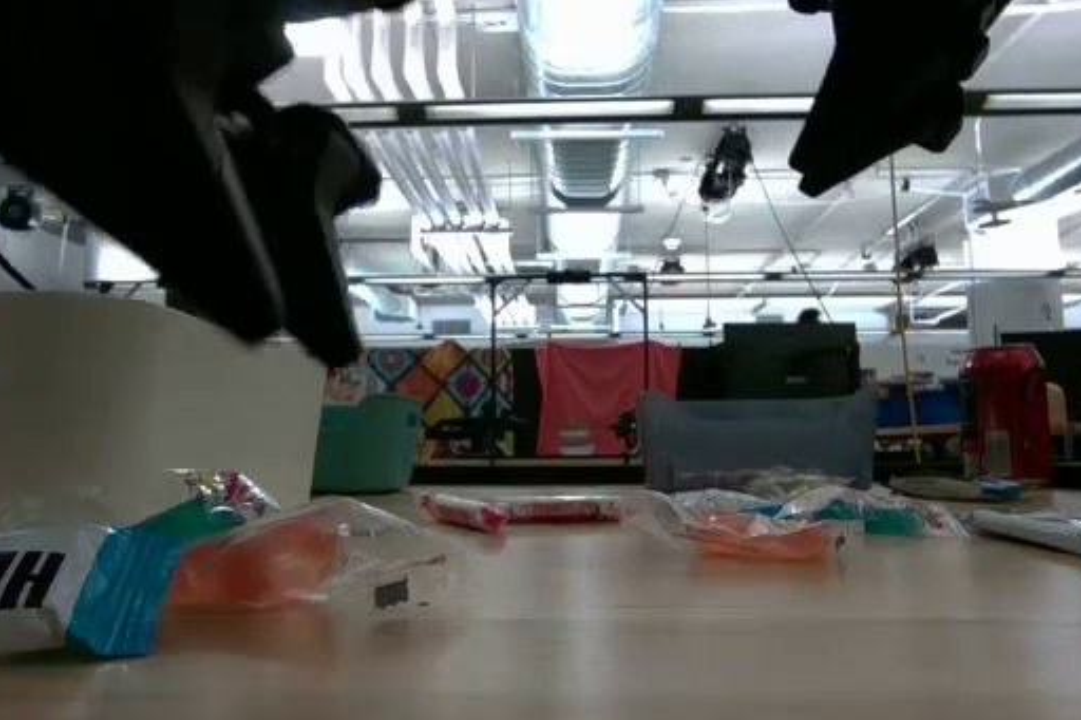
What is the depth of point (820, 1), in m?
0.390
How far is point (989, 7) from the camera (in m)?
0.320
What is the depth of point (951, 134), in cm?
39.9
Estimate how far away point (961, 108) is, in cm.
38.2
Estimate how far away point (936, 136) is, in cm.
39.3
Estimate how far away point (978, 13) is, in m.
0.322
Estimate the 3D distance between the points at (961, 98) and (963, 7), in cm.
6.7
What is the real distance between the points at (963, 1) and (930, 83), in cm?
7.1
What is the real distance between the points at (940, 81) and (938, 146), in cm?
3.6
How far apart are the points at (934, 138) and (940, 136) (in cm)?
0.7
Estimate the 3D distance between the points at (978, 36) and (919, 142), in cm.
8.5
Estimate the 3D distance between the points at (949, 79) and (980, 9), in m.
0.070
